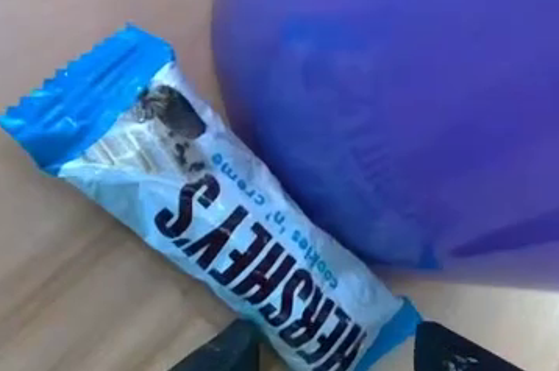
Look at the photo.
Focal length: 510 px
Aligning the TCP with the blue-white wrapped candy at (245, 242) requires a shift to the left.
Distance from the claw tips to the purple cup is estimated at 63mm.
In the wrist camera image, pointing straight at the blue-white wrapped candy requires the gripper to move up.
